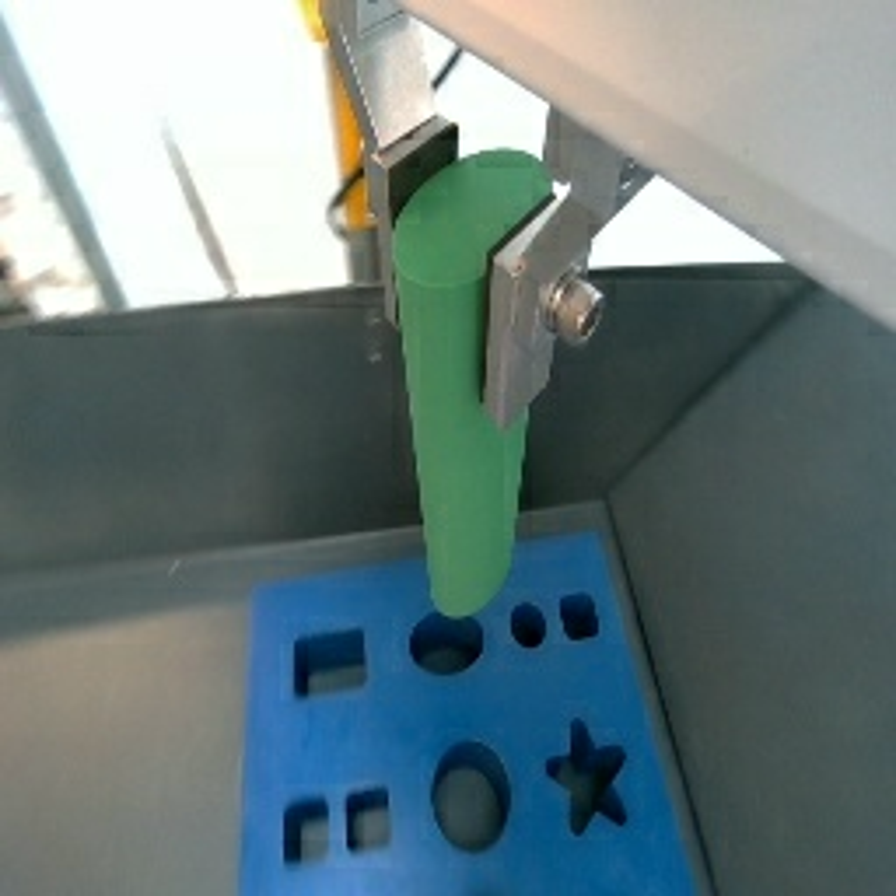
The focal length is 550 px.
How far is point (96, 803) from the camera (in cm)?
33.0
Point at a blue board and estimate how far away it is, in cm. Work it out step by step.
Location: (397, 747)
Edge pixels: (250, 714), (649, 714)
Apparent size = 649 - 250 = 399 px
Actual size ≈ 23.0 cm
Depth = focal length * actual size / apparent size = 550 * 23.0 / 399 = 31.7 cm
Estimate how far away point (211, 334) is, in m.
0.328
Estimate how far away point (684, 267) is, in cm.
34.5
